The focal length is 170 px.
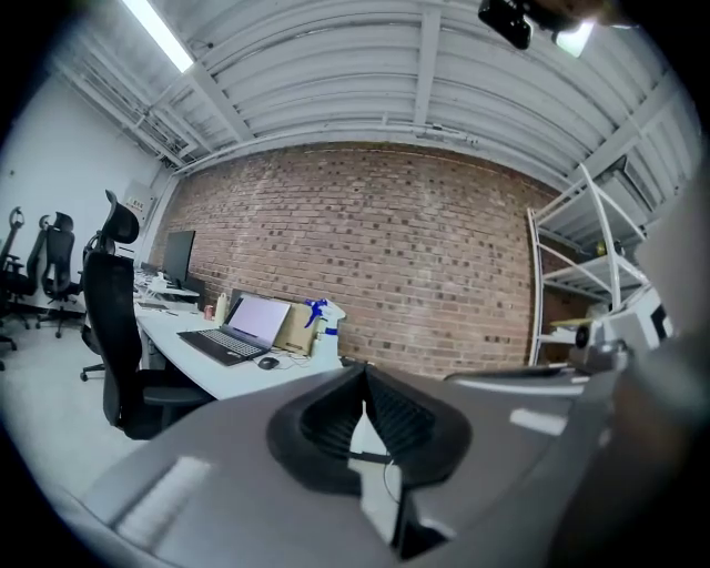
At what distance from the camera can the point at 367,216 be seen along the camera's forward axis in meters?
1.118

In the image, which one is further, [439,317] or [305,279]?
[305,279]

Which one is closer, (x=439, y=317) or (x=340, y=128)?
(x=439, y=317)

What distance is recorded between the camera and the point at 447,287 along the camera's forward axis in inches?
38.67

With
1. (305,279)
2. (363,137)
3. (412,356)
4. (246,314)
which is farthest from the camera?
(363,137)

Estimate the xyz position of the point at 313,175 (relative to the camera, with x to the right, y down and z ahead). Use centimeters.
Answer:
(-37.4, -90.2, 124.2)

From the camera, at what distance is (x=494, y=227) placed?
39.46 inches

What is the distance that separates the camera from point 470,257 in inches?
39.08

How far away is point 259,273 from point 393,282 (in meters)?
0.966

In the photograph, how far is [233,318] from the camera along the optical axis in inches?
30.39

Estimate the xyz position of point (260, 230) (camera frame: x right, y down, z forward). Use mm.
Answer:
(-791, -430, 1212)

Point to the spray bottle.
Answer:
(318,330)

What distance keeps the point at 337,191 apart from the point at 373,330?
1.035 m

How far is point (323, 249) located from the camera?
111.4cm

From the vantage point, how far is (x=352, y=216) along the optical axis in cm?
113.1

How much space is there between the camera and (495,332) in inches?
35.29

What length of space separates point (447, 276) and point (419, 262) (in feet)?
0.660

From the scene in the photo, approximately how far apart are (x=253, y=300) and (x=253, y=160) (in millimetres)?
1630
